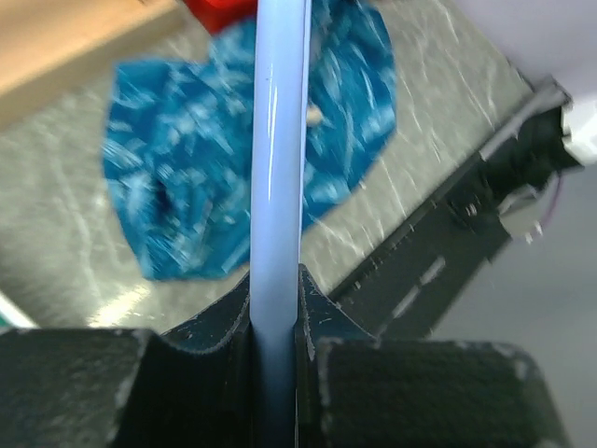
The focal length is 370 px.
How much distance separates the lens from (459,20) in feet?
2.227

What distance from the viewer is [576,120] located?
431 mm

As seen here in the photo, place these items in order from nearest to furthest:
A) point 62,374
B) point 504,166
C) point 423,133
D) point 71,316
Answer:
1. point 62,374
2. point 71,316
3. point 504,166
4. point 423,133

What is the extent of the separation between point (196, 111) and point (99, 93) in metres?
0.134

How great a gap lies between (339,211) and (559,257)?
1.248 feet

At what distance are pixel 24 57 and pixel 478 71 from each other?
700mm

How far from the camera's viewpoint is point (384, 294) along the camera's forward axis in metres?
0.485

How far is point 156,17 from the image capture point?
45.8cm

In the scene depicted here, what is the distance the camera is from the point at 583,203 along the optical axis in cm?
63.3

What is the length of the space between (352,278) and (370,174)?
0.158 meters

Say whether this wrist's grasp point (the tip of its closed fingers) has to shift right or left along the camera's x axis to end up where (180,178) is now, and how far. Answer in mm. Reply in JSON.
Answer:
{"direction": "left", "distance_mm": 125}

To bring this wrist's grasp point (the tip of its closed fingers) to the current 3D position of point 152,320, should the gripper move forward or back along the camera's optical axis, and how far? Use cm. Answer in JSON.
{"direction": "forward", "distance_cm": 25.8}

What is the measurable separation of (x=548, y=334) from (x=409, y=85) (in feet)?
1.447

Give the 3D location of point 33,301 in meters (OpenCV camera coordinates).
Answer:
(-0.279, 0.080, 0.381)

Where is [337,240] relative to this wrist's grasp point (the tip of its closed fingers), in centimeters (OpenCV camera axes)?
(6.0, 0.1, 34.3)

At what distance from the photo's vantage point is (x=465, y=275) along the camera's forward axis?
52.5 cm

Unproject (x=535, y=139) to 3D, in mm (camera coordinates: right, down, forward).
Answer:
(309, -112, 467)

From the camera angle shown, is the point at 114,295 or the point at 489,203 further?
the point at 489,203

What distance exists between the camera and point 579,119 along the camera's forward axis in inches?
16.83

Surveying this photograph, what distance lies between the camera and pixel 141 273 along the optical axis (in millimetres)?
416

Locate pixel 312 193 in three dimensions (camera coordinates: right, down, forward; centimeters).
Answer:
(2.0, -4.3, 48.2)

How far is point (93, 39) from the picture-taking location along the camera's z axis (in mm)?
422

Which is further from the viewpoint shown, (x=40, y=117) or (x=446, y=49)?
(x=446, y=49)

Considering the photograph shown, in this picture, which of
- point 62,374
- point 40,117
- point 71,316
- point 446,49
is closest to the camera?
point 62,374

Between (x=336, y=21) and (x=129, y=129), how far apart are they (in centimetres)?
34.2

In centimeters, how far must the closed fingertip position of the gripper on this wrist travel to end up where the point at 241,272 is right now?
30.7

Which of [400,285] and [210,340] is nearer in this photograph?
[210,340]
